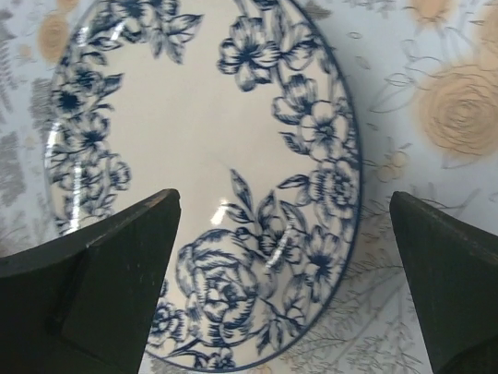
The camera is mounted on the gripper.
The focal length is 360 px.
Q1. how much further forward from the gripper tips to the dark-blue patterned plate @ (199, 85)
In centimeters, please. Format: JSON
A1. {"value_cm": 7.3}

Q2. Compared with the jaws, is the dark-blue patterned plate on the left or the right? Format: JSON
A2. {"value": "left"}

